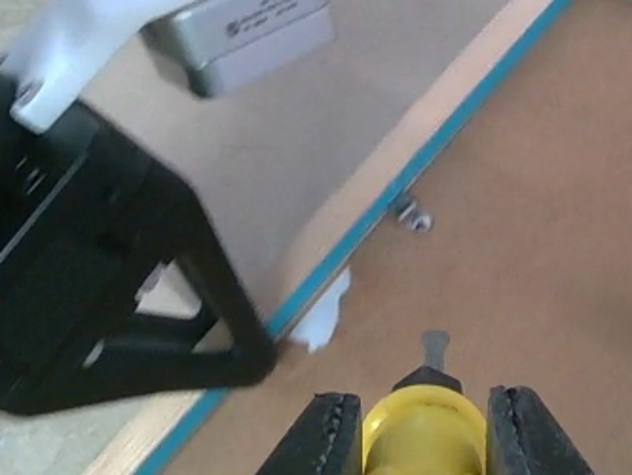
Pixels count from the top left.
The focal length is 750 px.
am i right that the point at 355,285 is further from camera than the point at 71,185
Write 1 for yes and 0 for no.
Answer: 1
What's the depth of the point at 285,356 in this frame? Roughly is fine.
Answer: 24 cm.
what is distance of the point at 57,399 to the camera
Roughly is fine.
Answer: 18 cm.
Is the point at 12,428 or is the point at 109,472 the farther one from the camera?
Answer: The point at 12,428.
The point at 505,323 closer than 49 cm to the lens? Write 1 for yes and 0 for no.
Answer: 1
